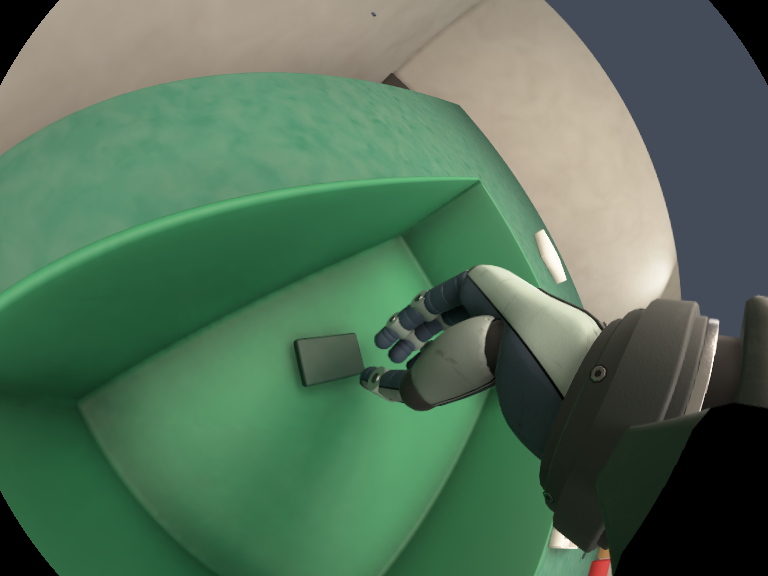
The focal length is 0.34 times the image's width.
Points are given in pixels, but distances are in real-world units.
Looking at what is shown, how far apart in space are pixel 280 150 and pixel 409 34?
233.5 cm

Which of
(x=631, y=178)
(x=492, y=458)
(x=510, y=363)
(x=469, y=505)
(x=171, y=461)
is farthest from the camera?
(x=631, y=178)

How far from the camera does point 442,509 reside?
16.9 cm

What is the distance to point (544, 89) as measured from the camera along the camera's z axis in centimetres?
158.8

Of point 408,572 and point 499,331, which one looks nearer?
point 499,331

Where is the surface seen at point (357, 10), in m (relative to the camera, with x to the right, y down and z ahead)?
(-0.154, -1.609, 0.895)

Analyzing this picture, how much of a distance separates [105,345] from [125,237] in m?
0.060

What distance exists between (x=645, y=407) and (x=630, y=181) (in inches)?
123.18

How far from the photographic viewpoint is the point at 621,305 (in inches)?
93.81

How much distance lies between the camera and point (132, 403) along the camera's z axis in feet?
0.276

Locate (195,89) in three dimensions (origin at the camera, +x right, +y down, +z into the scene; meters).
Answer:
(-0.212, -0.224, 0.179)

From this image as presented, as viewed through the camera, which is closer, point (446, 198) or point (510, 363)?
point (510, 363)

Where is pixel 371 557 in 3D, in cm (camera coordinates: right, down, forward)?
(-1.0, 20.8, 12.5)

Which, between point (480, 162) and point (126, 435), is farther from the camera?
point (480, 162)

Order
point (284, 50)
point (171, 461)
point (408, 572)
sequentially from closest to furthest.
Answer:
point (171, 461), point (408, 572), point (284, 50)

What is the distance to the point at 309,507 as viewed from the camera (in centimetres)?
12.3

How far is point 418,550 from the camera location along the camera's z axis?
13.4 cm

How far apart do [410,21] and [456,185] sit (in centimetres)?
223.5

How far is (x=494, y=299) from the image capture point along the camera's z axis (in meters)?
0.086

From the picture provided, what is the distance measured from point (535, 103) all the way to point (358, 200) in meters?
2.721

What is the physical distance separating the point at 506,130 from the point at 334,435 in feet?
8.962

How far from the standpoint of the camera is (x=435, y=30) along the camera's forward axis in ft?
5.094

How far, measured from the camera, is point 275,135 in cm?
23.8
